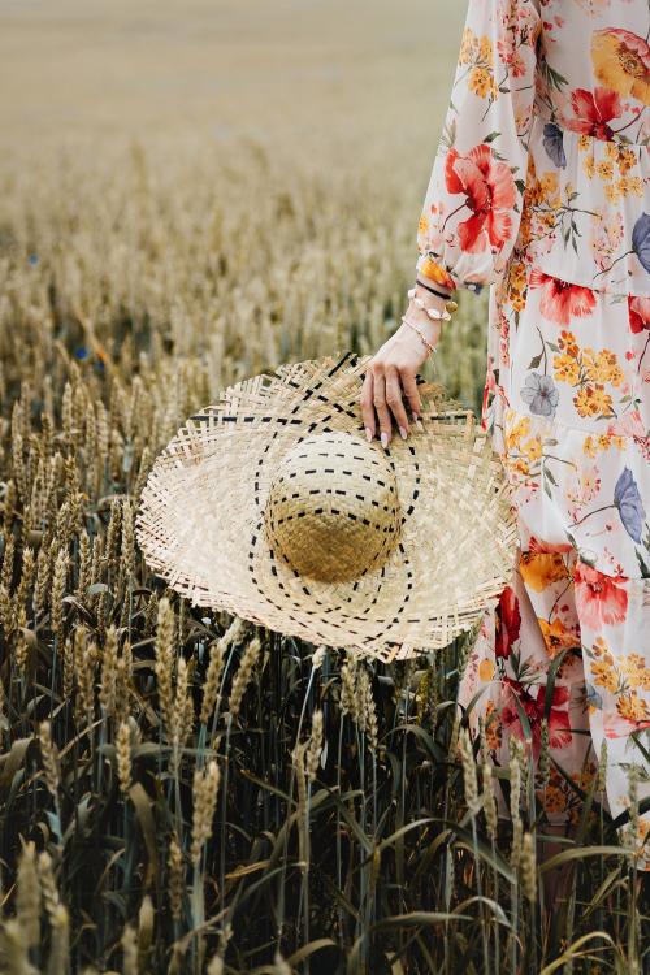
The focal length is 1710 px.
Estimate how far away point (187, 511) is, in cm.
213.8
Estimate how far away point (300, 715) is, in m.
2.136
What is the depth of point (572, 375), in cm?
200.8
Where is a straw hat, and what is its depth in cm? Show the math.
Pixel: (332, 515)
Endpoints: (147, 481), (514, 549)
Size in pixels = √((514 − 147)² + (549 − 481)²) = 373 px
True size ≈ 46.0 cm
Depth = focal length × true size / size in pixels = 1710 × 46.0 / 373 = 210.9 cm
